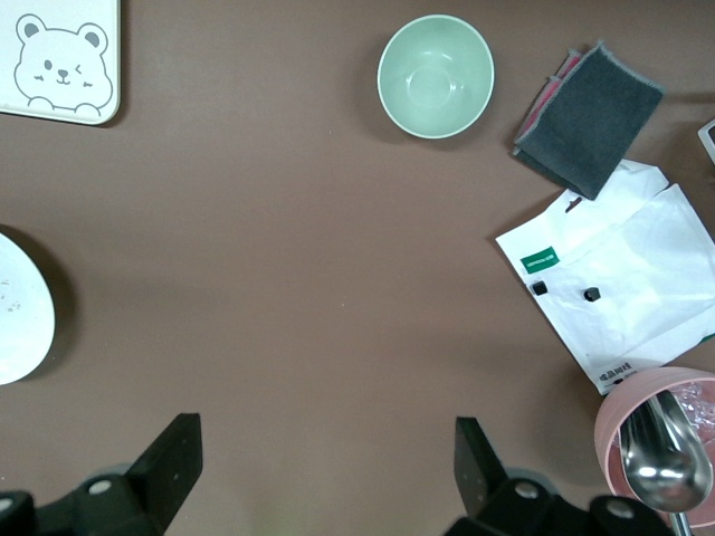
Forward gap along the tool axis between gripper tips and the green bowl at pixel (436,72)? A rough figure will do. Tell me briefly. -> 14 inches or so.
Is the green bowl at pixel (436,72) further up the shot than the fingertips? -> Yes.
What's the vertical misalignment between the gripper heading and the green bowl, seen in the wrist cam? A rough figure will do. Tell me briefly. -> Just 10 inches up.
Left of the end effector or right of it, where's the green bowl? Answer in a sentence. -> I'd say right.
